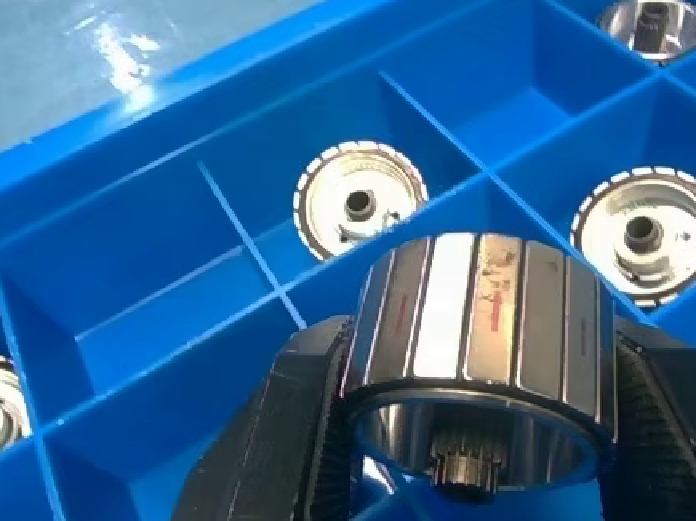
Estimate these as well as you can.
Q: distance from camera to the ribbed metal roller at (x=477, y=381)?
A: 70 millimeters or so.
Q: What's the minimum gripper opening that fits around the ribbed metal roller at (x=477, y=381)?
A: I'd put it at 33 millimeters.
